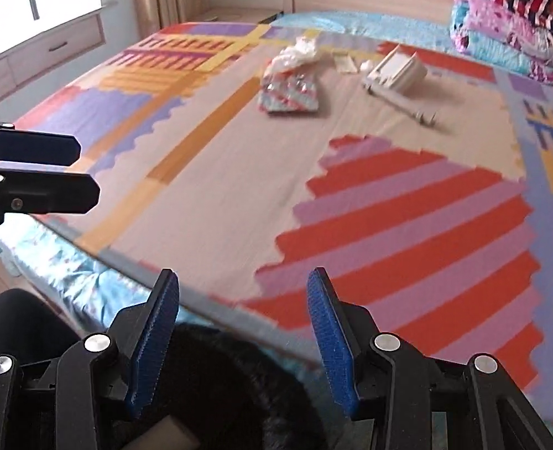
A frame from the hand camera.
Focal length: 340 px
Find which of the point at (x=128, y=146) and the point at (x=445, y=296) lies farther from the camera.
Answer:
the point at (x=128, y=146)
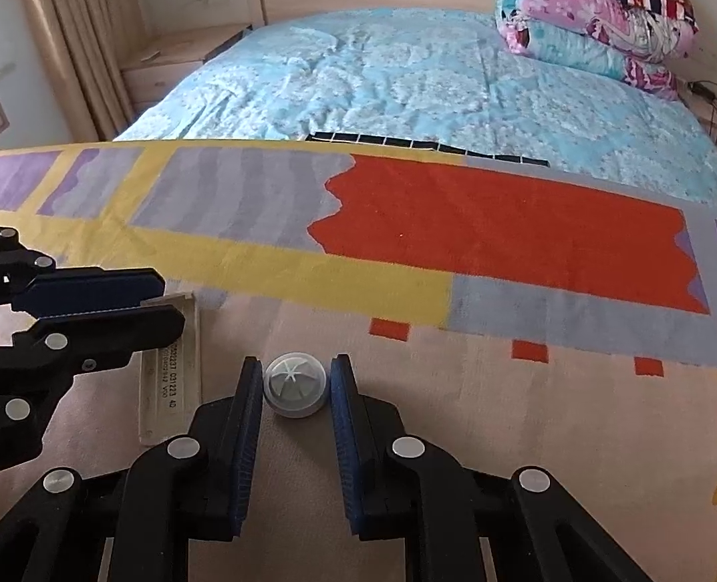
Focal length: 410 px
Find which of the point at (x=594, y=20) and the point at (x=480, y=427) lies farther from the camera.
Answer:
the point at (x=594, y=20)
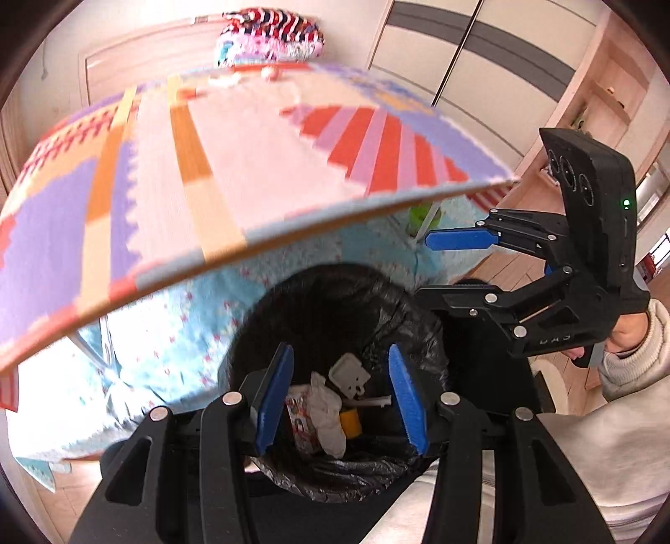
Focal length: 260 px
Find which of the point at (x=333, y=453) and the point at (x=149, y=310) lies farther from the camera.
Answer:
the point at (x=149, y=310)
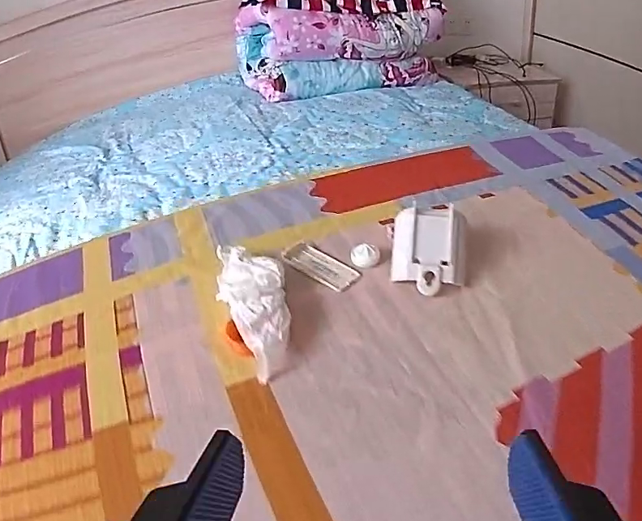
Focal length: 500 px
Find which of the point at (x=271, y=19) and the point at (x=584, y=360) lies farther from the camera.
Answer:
the point at (x=271, y=19)
